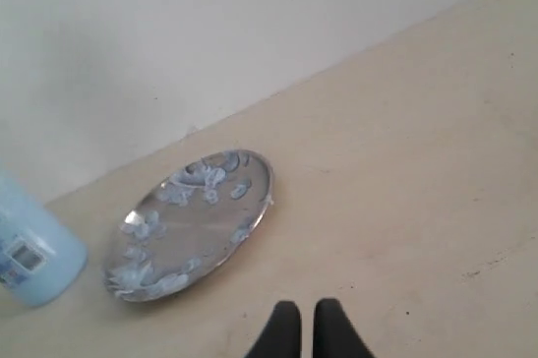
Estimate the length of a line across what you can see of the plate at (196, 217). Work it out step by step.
Physical span ≈ 19.8 cm
Edges: (117, 297), (259, 155)
Span in the image = √((259 - 117)² + (297 - 155)²) = 201 px
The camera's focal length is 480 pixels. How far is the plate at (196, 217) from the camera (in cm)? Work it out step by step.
Depth = focal length · physical span / span in the image = 480 · 19.8 / 201 = 47.3 cm
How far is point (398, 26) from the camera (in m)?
0.61
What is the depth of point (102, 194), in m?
0.67
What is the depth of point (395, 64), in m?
0.56
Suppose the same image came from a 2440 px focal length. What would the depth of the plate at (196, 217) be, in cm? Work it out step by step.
Depth = focal length · physical span / span in the image = 2440 · 19.8 / 201 = 240.4 cm
